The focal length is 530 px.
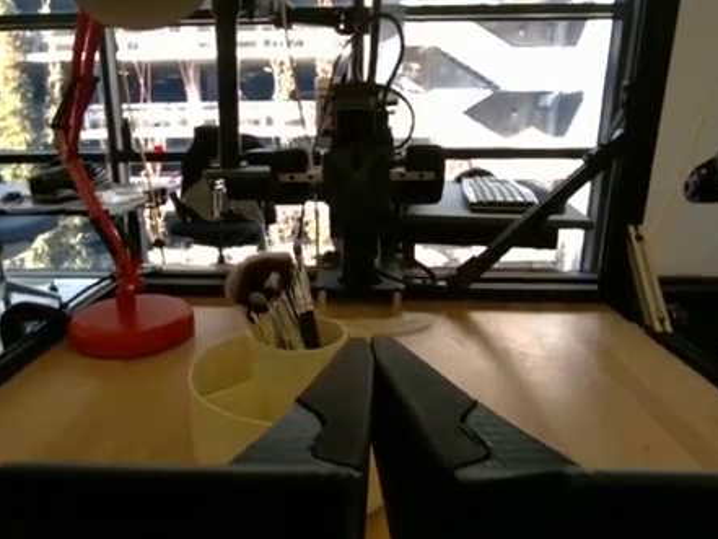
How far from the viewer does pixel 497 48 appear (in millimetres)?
3283

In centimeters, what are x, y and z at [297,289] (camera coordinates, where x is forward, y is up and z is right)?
(33.7, -1.3, -4.0)

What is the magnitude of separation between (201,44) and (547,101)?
7.290 feet

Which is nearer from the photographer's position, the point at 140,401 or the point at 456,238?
the point at 140,401

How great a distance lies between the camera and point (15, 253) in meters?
2.81

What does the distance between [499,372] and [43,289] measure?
3.28m

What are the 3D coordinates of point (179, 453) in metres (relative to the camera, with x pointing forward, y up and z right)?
(0.400, -0.144, -0.140)

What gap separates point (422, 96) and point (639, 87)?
279.4 cm

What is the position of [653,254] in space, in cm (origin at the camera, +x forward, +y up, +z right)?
(73.5, 2.0, 39.3)

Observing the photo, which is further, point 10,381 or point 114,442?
point 10,381

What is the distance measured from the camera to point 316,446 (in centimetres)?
6.1

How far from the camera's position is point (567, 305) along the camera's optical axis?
29.94 inches

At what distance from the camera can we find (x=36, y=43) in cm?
316.1

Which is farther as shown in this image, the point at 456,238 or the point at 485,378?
the point at 456,238

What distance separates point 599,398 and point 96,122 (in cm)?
366.8

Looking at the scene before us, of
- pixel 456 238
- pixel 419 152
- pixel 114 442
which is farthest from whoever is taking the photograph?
pixel 456 238

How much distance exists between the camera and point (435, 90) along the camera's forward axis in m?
3.34

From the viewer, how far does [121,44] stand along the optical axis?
3305 millimetres

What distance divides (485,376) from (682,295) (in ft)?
1.27

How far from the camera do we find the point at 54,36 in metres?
3.16

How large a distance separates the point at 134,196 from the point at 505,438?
90.17 inches

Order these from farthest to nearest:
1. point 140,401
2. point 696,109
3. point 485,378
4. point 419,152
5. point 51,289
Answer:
point 51,289 → point 696,109 → point 419,152 → point 485,378 → point 140,401

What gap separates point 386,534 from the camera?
1.085 ft
